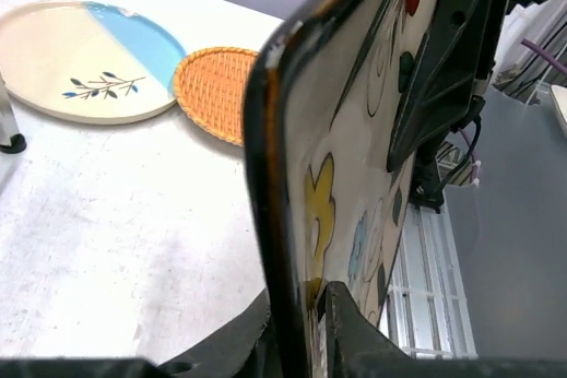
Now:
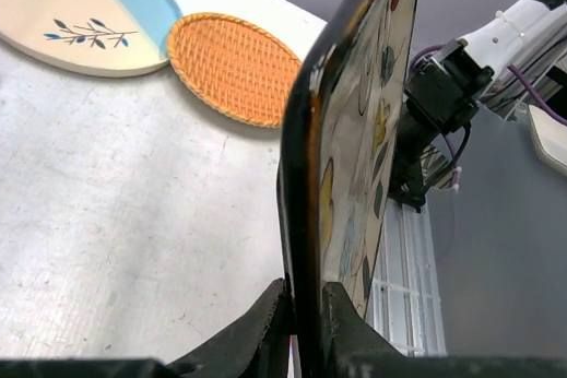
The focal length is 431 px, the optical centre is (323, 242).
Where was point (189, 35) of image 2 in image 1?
[194, 72]
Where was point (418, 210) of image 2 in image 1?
[438, 210]
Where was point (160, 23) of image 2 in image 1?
[165, 65]
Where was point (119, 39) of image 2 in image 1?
[130, 87]
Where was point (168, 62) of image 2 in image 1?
[176, 102]
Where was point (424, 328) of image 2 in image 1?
[451, 331]
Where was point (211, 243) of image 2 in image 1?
[228, 268]
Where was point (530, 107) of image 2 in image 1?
[553, 87]
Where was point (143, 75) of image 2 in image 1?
[154, 117]
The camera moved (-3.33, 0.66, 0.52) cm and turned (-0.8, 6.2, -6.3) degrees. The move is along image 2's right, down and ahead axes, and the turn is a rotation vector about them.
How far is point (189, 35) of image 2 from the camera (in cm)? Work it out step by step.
Match in image 1: (194, 72)
Lens distortion: small
With the camera's turn undone = (194, 72) rotated by (0.8, -6.2, 6.3) degrees = (161, 42)
Parallax in x = 161 − 189 = -28 px
Pixels from centre = 161 − 323 = -162 px
Depth = (focal length × move right − pixels from centre × move ahead) ÷ parallax = (431 × (-3.33) − (-162) × 0.52) ÷ (-28) = (-1435.23 − (-84.24)) ÷ (-28) = -1350.99 ÷ (-28) = 48.2 cm
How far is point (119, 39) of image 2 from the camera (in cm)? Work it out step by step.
Match in image 1: (130, 87)
Lens distortion: small
With the camera's turn undone = (130, 87) rotated by (0.8, -6.2, 6.3) degrees = (90, 47)
Parallax in x = 90 − 119 = -29 px
Pixels from centre = 90 − 323 = -233 px
Depth = (focal length × move right − pixels from centre × move ahead) ÷ parallax = (431 × (-3.33) − (-233) × 0.52) ÷ (-29) = (-1435.23 − (-121.16)) ÷ (-29) = -1314.07 ÷ (-29) = 45.3 cm
